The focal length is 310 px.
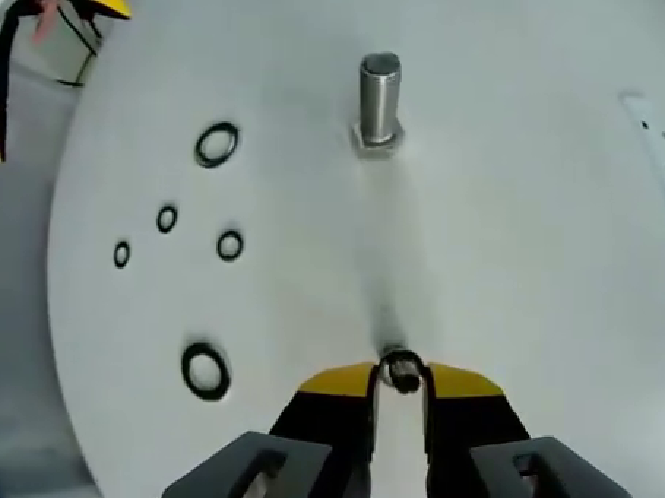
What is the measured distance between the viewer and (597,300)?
142 millimetres

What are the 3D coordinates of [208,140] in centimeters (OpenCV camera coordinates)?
(-8.9, -7.2, 19.4)

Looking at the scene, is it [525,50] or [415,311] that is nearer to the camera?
[415,311]

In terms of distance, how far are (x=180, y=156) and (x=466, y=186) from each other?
0.192 meters

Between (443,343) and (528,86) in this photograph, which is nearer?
(443,343)

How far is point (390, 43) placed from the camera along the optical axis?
7.76 inches

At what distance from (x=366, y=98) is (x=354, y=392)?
125 millimetres

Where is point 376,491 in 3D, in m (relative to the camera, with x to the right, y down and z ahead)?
(0.017, 0.140, 0.138)

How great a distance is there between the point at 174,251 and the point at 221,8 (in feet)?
0.826

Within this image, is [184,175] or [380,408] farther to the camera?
[184,175]

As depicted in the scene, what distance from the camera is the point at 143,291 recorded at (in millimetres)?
178

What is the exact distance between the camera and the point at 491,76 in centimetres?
18.2

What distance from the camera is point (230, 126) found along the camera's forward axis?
194mm

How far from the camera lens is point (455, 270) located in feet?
0.520

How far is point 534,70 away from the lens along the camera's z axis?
0.180 m

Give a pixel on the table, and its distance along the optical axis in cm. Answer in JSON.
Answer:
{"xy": [538, 241], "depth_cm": 15.5}

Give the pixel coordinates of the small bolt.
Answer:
[405,370]

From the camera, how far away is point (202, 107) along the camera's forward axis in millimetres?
203

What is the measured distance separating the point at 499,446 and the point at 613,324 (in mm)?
162
